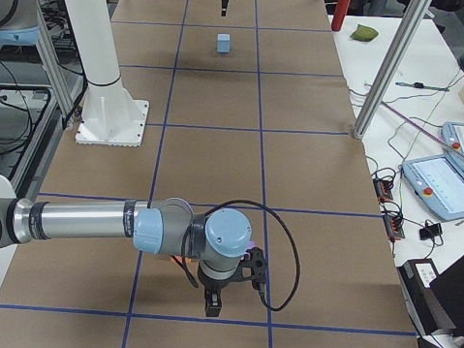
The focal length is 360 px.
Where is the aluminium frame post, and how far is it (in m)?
(396, 63), 1.150 m
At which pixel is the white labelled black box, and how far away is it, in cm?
(417, 277), 113.3 cm
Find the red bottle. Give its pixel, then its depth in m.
(343, 3), 1.967 m
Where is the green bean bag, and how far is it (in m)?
(363, 33), 2.036 m
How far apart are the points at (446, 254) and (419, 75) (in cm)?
110.6
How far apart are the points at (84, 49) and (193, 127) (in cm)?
50.1
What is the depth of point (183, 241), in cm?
58.5
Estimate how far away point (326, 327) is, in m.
1.003
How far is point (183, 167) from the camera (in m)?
1.344
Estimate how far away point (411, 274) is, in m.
1.150
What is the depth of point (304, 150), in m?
1.403
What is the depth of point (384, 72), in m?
1.195
